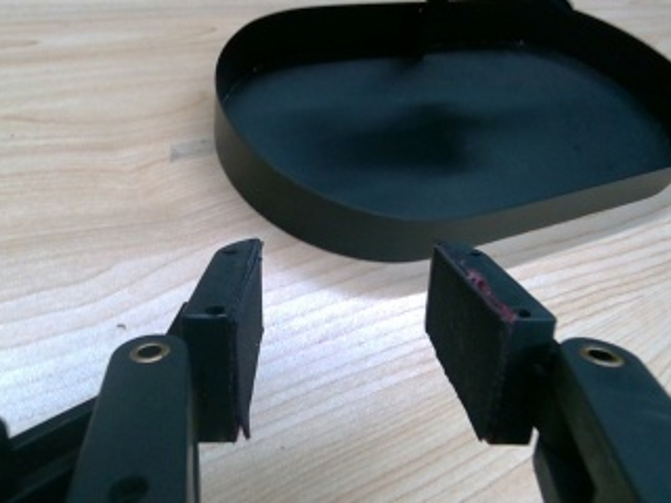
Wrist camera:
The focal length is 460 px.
Q1. camera to point <445, 342> longer than camera to point <74, 244>?
A1. nope

Q2. What's the depth of the black oval tray at <351, 223> in this frame? Give it in cm. Round it.
A2. The black oval tray at <351, 223> sits about 18 centimetres away.

Q3. Compute the norm of the vector from the black oval tray at <351, 223> to point <198, 233>. Give it in cm. Round it.
A3. Close to 6 centimetres.

Q4. What's the range from the camera to point <202, 172>? Give it in cm. Round it.
A4. Estimated at 20 centimetres.

